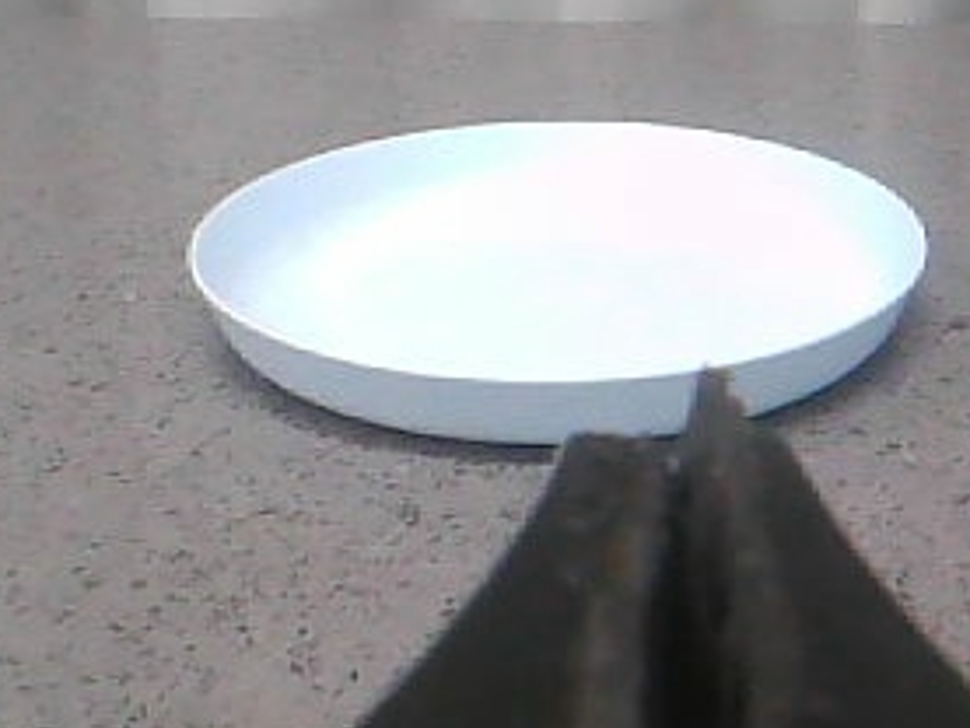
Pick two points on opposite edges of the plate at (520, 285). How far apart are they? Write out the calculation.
Real size ≈ 17.3 cm
Edge pixels: (197, 283), (912, 283)
Size in pixels = 912 - 197 = 715 px
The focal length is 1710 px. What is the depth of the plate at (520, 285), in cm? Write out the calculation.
Distance from the camera = focal length · real size / size in pixels = 1710 · 17.3 / 715 = 41.4 cm
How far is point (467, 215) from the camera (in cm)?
50.1
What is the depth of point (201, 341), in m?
0.423
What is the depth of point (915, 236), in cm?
43.7
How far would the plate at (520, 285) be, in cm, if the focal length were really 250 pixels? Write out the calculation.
Distance from the camera = focal length · real size / size in pixels = 250 · 17.3 / 715 = 6.0 cm
